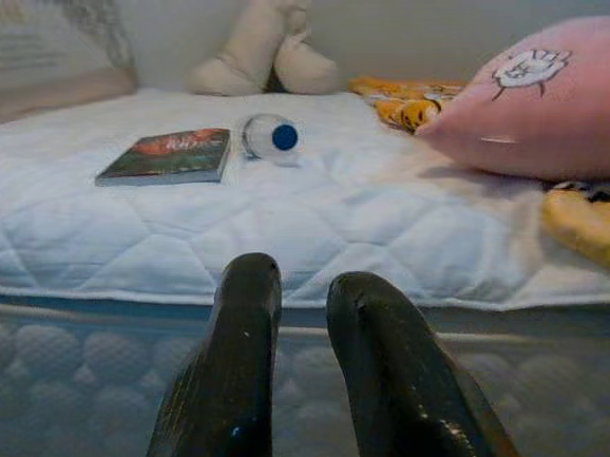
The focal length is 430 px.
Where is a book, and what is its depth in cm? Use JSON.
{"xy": [191, 155], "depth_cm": 53.6}
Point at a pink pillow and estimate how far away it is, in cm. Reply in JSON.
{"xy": [531, 116], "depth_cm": 41.2}
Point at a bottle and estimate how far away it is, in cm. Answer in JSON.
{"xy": [268, 136], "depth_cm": 52.9}
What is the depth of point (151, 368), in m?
0.41
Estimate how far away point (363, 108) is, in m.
1.06
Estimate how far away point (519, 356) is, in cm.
37.9
